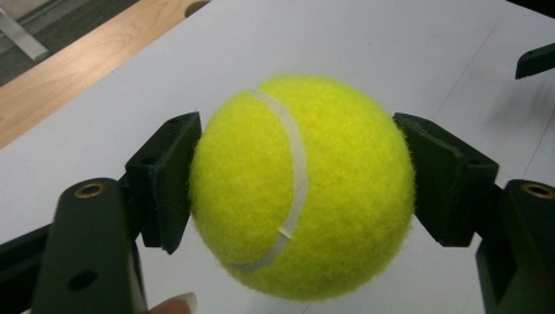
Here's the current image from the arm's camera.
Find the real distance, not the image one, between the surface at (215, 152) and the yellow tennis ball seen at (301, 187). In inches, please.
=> 1.1 in
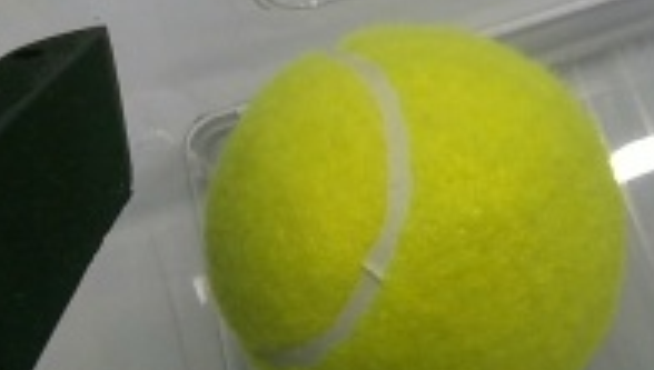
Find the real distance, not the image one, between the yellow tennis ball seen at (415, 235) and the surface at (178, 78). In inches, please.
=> 3.8 in
